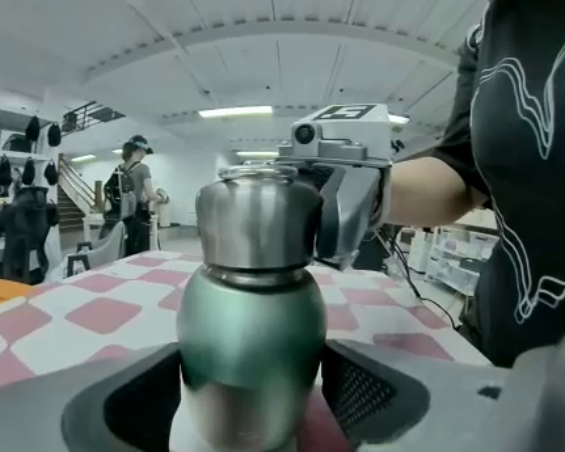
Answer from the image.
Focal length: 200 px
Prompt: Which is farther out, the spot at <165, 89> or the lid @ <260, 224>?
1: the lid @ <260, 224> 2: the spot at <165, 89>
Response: 2

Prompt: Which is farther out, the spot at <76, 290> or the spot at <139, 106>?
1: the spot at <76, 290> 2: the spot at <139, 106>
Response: 2

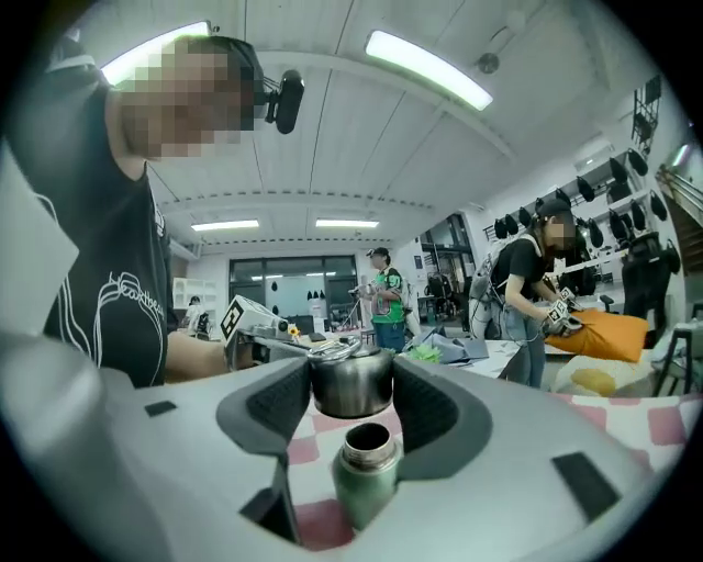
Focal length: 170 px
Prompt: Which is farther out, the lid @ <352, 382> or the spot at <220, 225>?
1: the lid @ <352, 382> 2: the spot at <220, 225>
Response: 2

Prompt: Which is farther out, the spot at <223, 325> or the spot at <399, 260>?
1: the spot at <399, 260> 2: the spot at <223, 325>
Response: 1

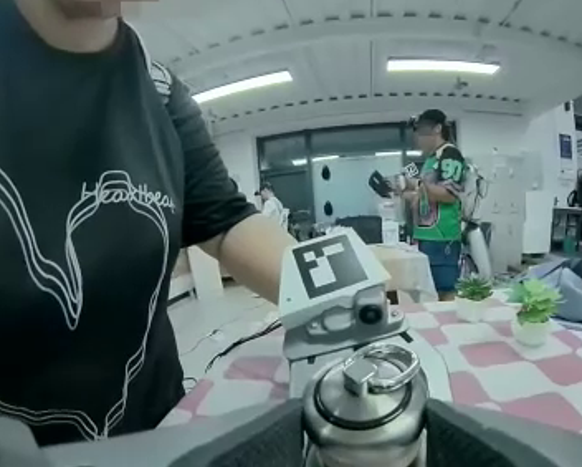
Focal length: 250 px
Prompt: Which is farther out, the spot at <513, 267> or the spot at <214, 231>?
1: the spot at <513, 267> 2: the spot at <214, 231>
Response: 1

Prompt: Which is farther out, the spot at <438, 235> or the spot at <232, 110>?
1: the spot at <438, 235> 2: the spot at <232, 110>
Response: 2

